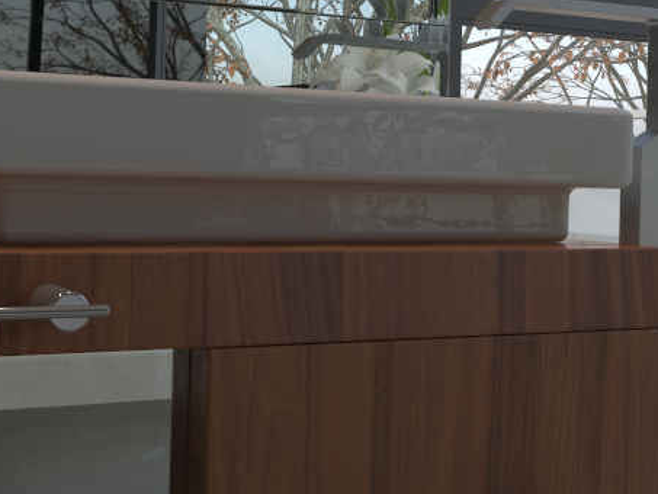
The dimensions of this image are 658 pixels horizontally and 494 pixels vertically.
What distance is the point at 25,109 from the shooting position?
1100 millimetres

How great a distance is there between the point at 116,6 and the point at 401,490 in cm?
69

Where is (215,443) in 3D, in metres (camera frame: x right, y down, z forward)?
(-0.10, 0.17, 1.13)

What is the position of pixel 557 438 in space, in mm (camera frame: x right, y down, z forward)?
(227, 190, 1280)

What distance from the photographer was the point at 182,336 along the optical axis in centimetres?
111

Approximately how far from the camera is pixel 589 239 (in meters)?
7.37

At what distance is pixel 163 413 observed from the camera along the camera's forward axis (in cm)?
116

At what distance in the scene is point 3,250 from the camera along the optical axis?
1.06 metres

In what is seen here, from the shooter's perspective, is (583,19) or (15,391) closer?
(15,391)

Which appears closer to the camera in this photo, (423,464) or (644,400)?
(423,464)

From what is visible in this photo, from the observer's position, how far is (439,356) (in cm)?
122

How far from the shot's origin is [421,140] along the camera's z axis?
1263mm

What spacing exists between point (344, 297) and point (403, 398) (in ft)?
0.37

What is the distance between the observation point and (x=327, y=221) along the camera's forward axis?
4.20ft

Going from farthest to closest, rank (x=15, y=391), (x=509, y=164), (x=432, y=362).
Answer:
(x=509, y=164), (x=432, y=362), (x=15, y=391)

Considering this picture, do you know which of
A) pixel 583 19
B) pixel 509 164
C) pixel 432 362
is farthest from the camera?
pixel 583 19

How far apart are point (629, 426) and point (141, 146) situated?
1.88ft

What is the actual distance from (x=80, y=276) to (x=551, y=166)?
52 centimetres

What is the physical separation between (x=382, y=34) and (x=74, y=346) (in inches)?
30.3

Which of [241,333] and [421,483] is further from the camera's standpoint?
[421,483]

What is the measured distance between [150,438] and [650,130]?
30.1 inches

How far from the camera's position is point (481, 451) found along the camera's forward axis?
49.0 inches

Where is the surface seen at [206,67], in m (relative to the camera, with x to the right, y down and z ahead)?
(-0.15, -0.22, 1.59)
